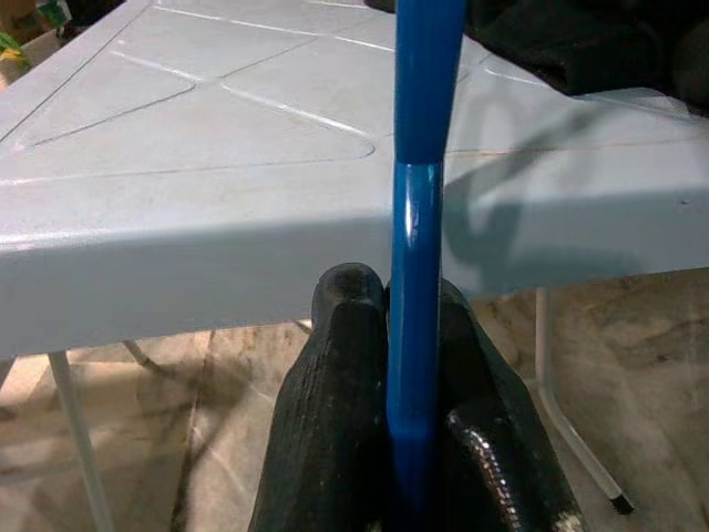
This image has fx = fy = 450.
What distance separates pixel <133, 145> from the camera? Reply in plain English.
From the look of it, pixel <133, 145> is 170 mm from the camera.
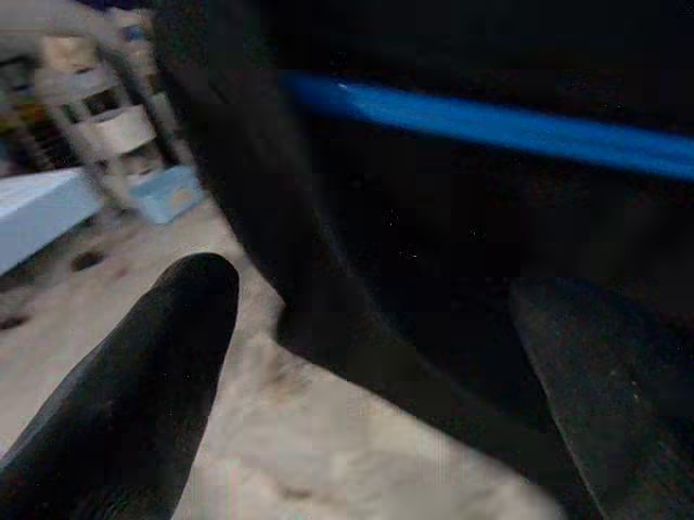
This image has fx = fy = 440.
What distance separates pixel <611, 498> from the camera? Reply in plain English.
From the look of it, pixel <611, 498> is 66 mm from the camera.
